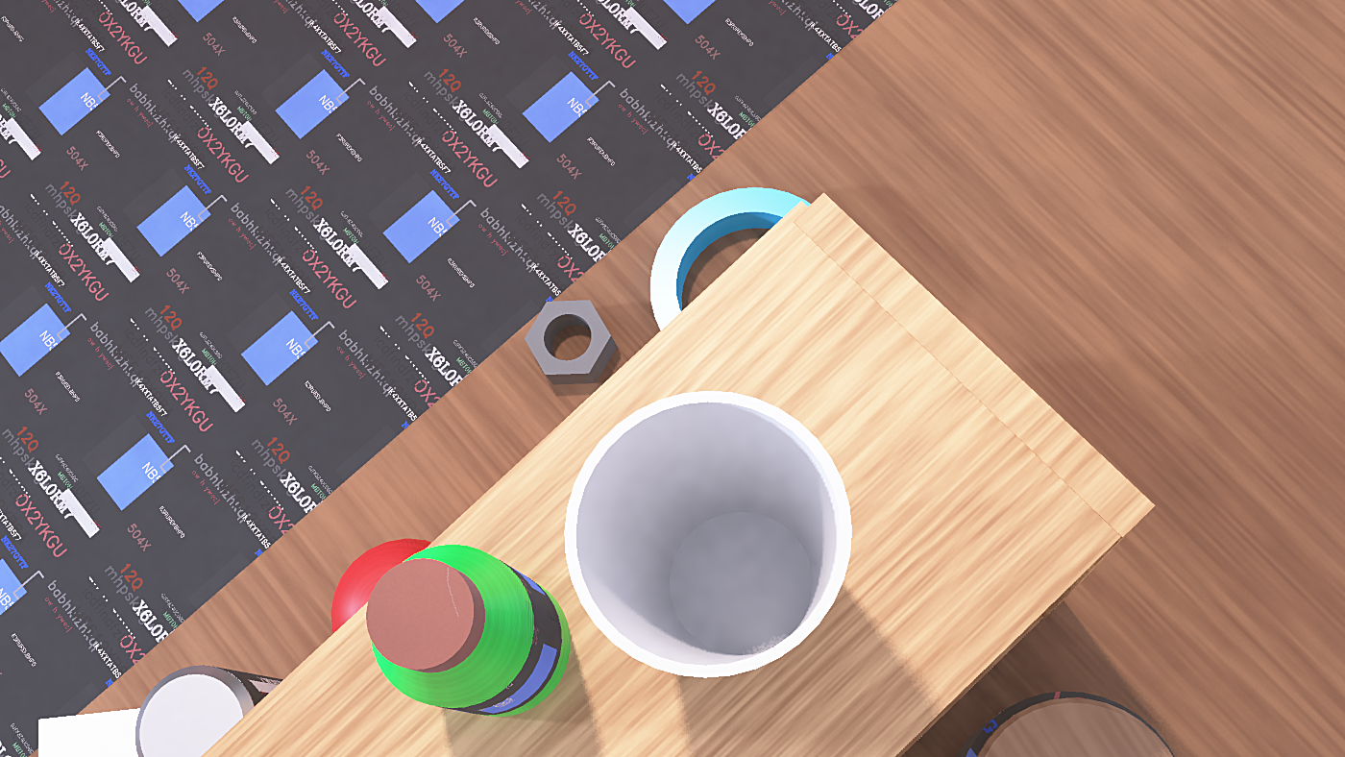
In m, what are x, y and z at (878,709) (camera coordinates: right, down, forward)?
(0.065, 0.105, 0.500)

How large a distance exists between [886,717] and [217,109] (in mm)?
1645

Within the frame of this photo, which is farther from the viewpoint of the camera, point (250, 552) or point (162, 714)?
point (250, 552)

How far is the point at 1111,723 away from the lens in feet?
1.988

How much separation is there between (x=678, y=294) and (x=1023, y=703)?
0.280m

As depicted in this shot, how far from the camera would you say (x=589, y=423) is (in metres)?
0.535

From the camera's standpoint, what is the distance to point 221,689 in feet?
2.157

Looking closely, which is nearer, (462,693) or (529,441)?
(462,693)

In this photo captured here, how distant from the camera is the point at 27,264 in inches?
76.13

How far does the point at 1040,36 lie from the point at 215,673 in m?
0.517

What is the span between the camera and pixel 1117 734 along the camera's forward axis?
1.984 feet

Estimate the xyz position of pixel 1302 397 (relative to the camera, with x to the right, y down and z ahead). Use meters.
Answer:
(0.304, 0.009, 0.764)

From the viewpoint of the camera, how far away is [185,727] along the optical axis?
2.149 ft

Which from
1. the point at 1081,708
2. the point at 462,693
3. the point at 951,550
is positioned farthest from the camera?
the point at 1081,708

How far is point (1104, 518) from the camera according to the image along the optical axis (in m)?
0.505

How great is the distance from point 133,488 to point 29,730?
292mm

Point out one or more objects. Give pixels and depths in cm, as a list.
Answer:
- cup (708, 534): 51.7 cm

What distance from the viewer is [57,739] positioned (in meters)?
0.754
